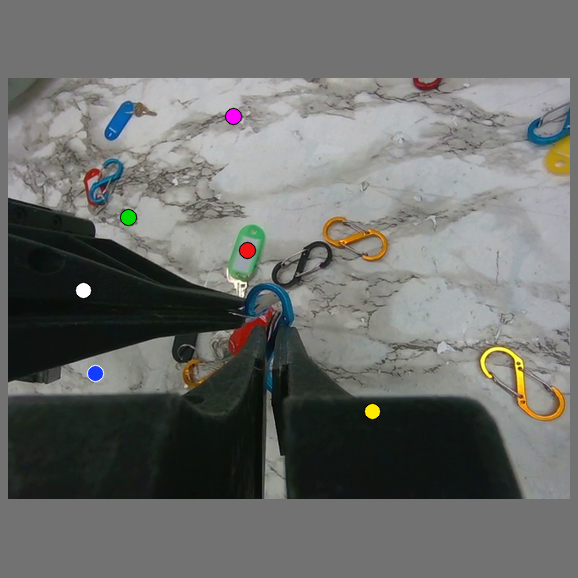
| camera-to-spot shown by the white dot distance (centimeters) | 11.5 |
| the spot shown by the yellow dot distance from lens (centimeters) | 3.3 |
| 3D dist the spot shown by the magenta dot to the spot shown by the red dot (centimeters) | 14.0 |
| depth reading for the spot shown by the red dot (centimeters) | 28.8 |
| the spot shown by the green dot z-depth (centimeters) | 35.0 |
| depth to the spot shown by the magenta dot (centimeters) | 32.7 |
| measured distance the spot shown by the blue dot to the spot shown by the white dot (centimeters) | 25.7 |
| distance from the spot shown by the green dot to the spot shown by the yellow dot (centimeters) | 37.1 |
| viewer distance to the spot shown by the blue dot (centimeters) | 32.8 |
